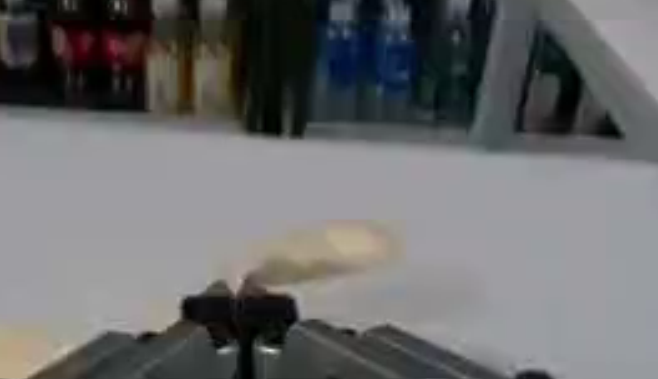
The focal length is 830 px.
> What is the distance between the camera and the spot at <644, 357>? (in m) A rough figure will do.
0.32 m.
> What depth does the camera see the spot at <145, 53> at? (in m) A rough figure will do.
1.19 m.
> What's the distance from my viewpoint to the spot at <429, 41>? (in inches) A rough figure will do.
47 in.
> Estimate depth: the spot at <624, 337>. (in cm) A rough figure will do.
33 cm.
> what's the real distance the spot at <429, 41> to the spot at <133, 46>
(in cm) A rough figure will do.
43 cm.
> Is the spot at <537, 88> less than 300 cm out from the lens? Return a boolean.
True
